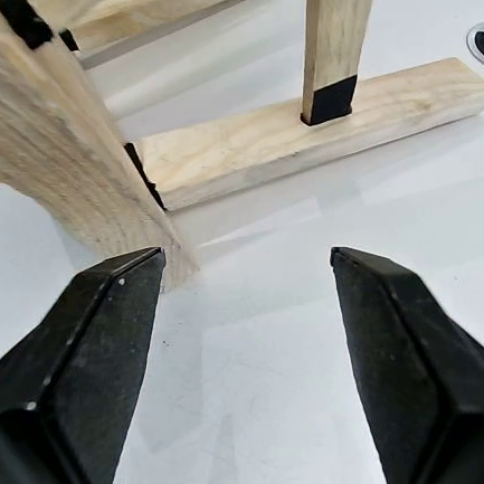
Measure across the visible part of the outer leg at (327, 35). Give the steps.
Physical span: about 2.8 cm
Opposite edges: (306, 34), (363, 37)
Apparent span = sqrt((363 - 306)^2 + (37 - 34)^2) = 57 px
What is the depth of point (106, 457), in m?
0.07
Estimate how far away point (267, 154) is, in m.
0.19
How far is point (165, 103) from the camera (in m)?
0.24
